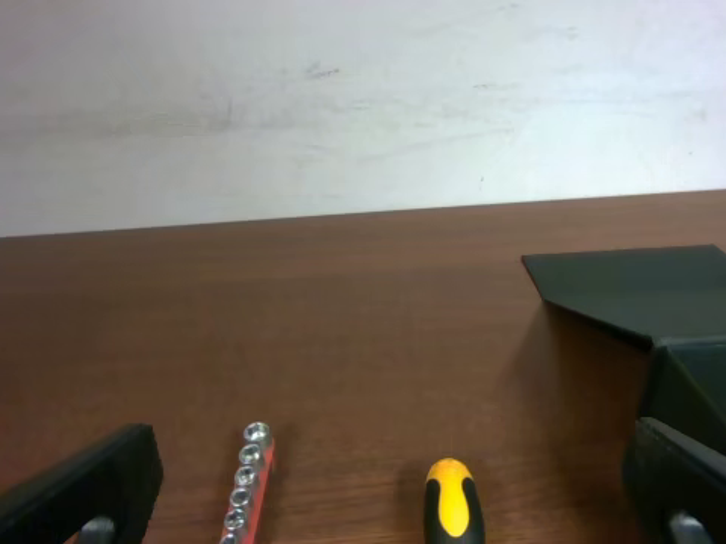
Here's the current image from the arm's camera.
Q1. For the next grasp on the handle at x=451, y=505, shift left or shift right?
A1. Right

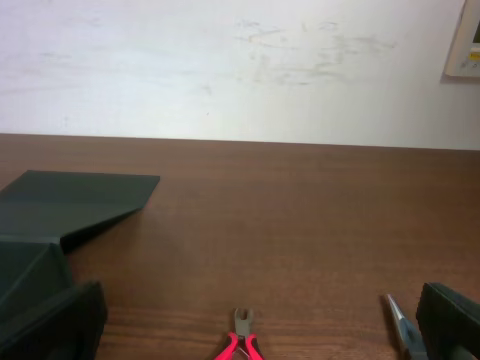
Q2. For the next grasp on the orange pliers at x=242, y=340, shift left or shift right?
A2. Left

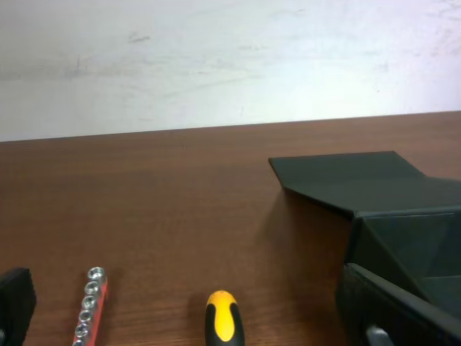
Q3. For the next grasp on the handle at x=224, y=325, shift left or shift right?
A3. Right

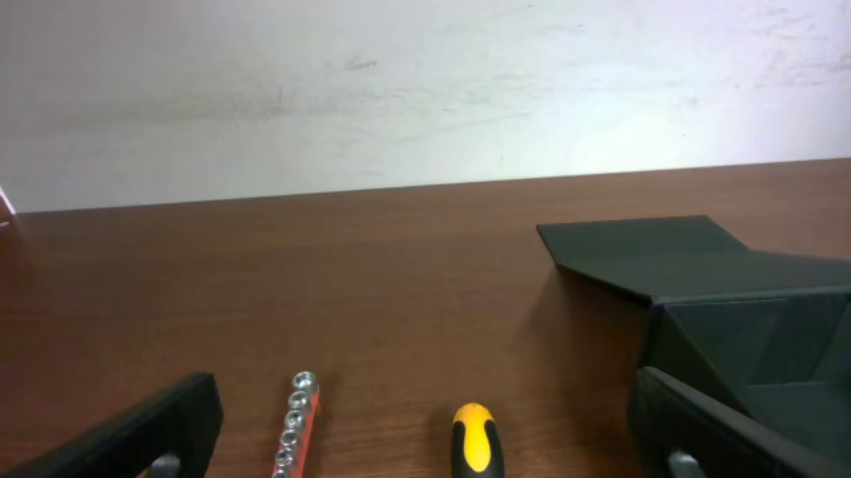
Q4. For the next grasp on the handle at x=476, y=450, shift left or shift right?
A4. Right

